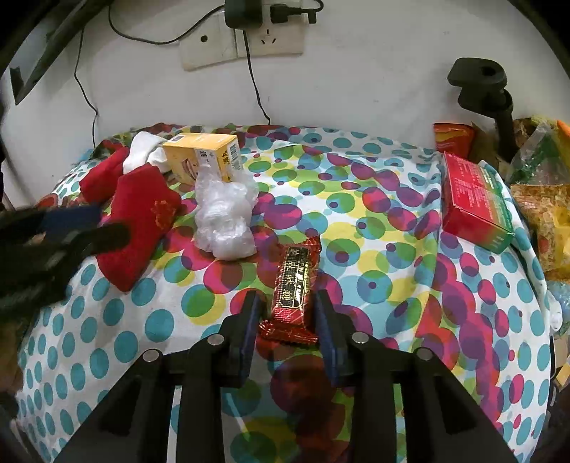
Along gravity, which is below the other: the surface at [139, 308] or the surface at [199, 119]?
the surface at [139, 308]
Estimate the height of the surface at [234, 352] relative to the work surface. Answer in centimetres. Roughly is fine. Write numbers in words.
four centimetres
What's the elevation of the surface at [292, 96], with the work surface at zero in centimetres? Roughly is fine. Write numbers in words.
five centimetres
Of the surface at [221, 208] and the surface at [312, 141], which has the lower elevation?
the surface at [312, 141]
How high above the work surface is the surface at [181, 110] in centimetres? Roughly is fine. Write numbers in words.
five centimetres
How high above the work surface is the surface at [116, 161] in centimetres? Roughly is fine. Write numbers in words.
four centimetres
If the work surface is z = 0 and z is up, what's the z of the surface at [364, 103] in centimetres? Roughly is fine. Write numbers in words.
five centimetres
